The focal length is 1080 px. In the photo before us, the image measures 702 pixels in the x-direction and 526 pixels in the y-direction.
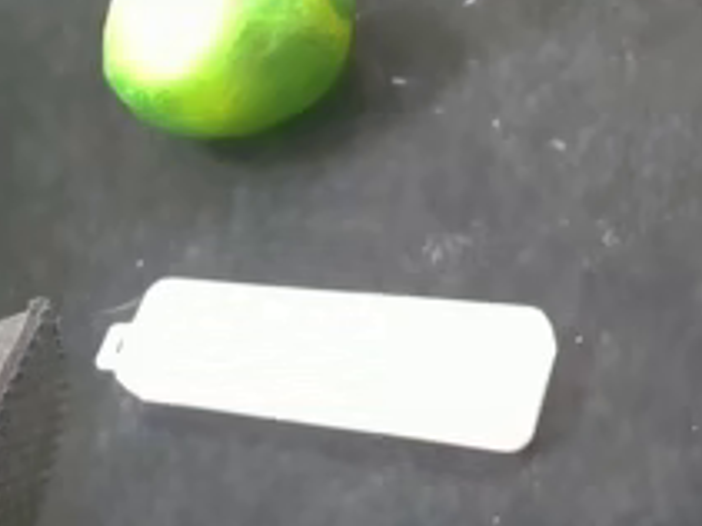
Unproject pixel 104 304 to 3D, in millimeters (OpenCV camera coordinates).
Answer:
(-80, 14, 355)

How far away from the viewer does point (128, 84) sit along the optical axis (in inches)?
13.71

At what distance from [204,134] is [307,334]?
0.086 meters

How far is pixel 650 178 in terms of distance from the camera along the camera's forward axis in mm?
301

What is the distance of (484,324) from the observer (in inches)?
11.45

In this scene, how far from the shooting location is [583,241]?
0.974 feet

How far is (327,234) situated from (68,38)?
17.3cm

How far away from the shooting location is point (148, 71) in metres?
0.340

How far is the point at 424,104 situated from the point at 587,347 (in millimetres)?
110

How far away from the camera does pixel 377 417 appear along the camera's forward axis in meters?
0.284

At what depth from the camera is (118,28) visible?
0.347 m

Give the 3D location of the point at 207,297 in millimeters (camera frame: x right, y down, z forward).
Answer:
(-43, 11, 327)

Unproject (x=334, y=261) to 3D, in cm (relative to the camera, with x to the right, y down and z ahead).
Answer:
(-0.5, 0.0, 32.8)

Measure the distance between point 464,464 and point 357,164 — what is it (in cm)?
11.4

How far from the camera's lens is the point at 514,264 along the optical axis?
30.2cm

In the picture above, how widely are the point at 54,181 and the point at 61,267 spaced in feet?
0.135

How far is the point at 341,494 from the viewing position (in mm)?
280

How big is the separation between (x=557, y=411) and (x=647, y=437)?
0.079 feet
